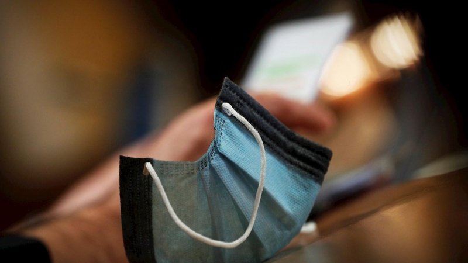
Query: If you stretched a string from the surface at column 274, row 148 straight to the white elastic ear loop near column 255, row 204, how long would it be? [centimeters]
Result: My estimate is 4.6 centimeters.
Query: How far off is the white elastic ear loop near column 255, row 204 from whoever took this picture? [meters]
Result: 0.443 meters from the camera.
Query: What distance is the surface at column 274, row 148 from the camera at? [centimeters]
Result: Around 46.2 centimeters.
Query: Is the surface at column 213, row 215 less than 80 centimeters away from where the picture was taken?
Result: yes
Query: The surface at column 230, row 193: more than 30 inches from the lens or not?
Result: no
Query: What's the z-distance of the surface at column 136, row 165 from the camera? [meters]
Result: 0.437 meters, roughly.
